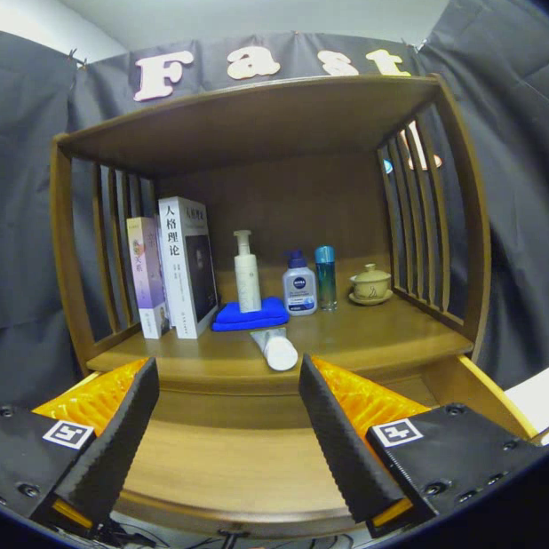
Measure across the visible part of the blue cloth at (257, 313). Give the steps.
Physical size ≈ 12.4 cm
Endpoints: (215, 320), (285, 309)
Size in pixels = sqrt((285 - 215)^2 + (320 - 309)^2) = 71 px
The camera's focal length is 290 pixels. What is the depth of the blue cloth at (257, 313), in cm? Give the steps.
Distance from the camera = focal length * physical size / size in pixels = 290 * 12.4 / 71 = 50.6 cm
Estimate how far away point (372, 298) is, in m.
0.494
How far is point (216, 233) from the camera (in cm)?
65.1
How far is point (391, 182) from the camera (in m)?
0.534
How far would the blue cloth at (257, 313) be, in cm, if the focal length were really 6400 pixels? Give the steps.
Distance from the camera = focal length * physical size / size in pixels = 6400 * 12.4 / 71 = 1117.7 cm
